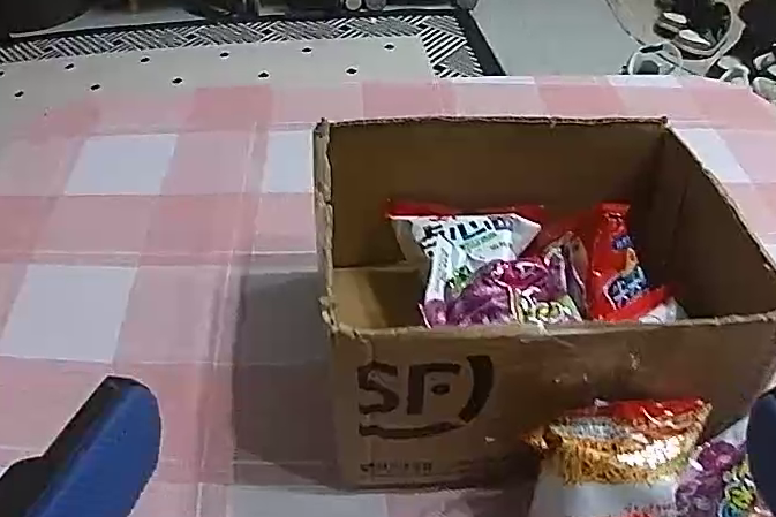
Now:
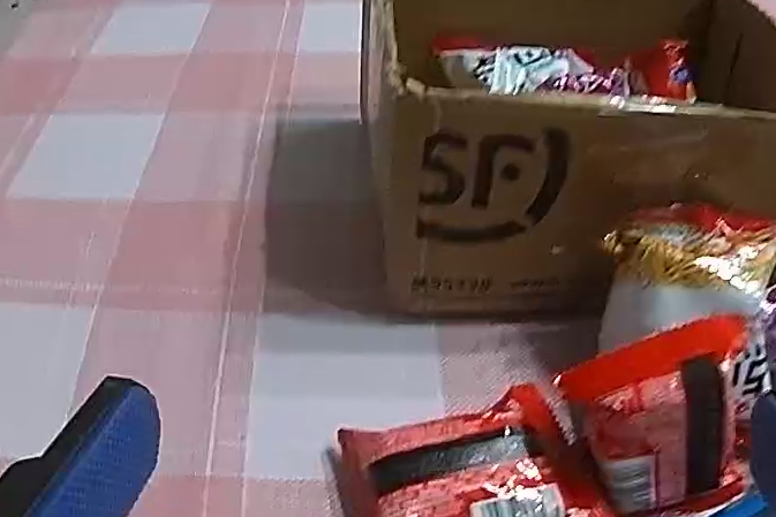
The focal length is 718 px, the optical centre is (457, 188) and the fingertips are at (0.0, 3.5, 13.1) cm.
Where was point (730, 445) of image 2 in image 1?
out of view
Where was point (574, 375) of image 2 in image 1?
out of view
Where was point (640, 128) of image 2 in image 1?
[561, 348]
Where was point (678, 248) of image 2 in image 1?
[598, 445]
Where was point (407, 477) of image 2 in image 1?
out of view
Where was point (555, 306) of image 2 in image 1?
[494, 475]
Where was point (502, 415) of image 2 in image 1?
out of view
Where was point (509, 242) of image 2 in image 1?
[445, 435]
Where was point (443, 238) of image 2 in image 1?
[384, 436]
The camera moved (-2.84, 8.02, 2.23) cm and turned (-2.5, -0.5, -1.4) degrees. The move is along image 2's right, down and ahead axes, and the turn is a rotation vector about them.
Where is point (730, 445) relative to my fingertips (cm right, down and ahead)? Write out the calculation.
Match in image 1: out of view, so can't triangulate
Depth by eye ≈ 24.5 cm
Right of the camera ≈ 10.3 cm
Down from the camera ≈ 9.7 cm
Offset = (right, down, depth) - fingertips = (10.3, 9.7, 24.5) - (0.0, 3.5, 13.1) = (10.3, 6.2, 11.4) cm
Between the fingers? no
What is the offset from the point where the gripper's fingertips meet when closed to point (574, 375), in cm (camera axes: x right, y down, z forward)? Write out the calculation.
Match in image 1: out of view, so can't triangulate
Depth by eye ≈ 25.9 cm
Right of the camera ≈ 4.4 cm
Down from the camera ≈ 7.0 cm
Offset = (right, down, depth) - fingertips = (4.4, 7.0, 25.9) - (0.0, 3.5, 13.1) = (4.4, 3.5, 12.8) cm
Between the fingers? no
